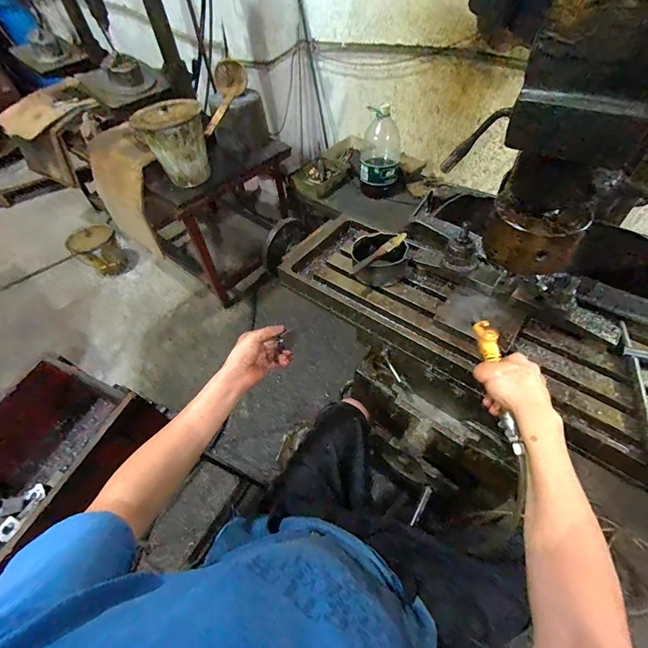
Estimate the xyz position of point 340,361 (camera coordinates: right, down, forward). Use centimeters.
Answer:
(7.6, 16.9, 155.4)

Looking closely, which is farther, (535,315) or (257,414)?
(257,414)

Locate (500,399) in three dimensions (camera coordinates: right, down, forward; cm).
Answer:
(22.2, 9.5, 43.1)

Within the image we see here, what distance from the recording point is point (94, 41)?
1.880 m

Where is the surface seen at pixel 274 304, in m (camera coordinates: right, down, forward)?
(-0.253, -0.097, 1.742)

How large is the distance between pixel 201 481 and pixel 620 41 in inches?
58.86

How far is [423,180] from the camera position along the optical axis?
1632 mm

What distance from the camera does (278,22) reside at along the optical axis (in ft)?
5.671

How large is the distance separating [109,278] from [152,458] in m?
2.054

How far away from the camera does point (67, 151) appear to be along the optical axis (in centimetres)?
198.6

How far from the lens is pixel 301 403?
59.50 inches

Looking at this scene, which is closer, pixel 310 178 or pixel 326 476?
pixel 326 476

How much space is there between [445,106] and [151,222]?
1.712 meters

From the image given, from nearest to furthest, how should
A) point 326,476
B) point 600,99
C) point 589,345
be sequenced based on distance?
point 600,99, point 589,345, point 326,476

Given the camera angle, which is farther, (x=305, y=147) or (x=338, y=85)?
(x=305, y=147)

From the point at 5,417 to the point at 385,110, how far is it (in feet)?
5.103

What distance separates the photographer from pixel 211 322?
6.123 ft

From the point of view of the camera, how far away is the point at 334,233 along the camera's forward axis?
821 millimetres

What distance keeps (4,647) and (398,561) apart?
0.528 metres

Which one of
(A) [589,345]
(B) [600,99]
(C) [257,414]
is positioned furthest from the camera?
(C) [257,414]

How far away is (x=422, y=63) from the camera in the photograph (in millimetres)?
1546

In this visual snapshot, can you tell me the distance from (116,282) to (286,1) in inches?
68.89

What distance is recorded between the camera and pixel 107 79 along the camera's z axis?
1307 mm
